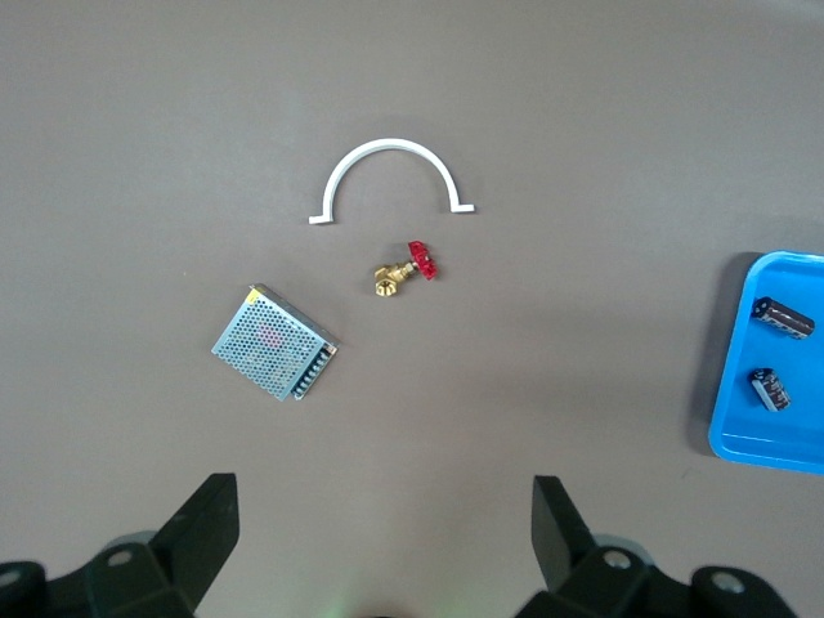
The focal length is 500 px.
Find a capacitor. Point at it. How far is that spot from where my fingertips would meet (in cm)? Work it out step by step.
Where the fingertips would meet: at (384, 503), depth ≈ 16.4 cm
Capacitor: at (770, 392), depth ≈ 59.8 cm
Forward = object depth - fingertip depth = 59.8 - 16.4 = 43.4 cm
Right of the fingertips ≈ 43.9 cm
Down from the fingertips ≈ 3.2 cm
Total distance = √(forward² + right² + down²) = √(43.4² + 43.9² + 3.2²) = 61.8 cm
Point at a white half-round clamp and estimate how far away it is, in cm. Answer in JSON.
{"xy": [381, 144], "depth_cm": 59.2}
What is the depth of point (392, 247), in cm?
62.9
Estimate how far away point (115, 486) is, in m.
0.696
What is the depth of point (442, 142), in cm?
60.6
